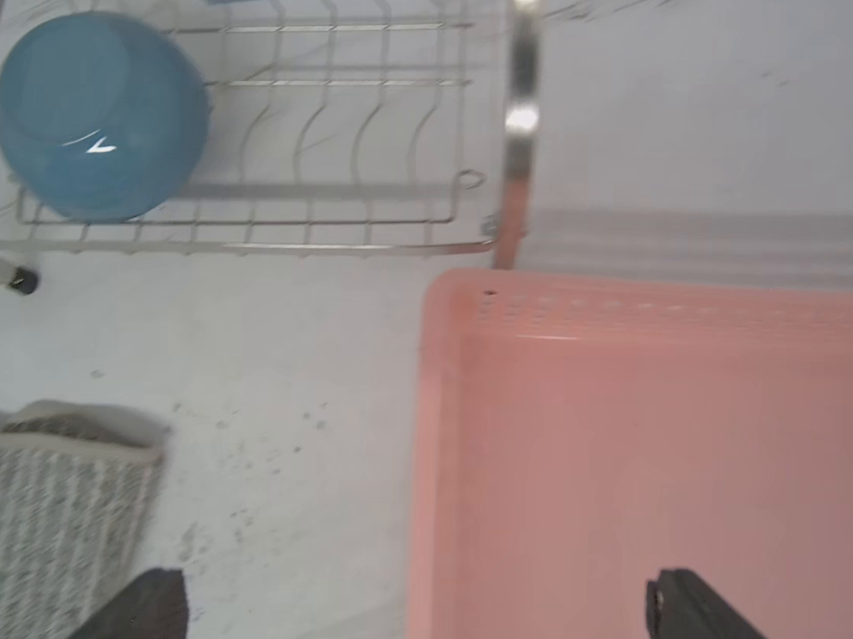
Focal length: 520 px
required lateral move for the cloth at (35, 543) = left
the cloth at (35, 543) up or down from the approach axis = down
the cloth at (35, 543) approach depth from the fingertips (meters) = 0.146
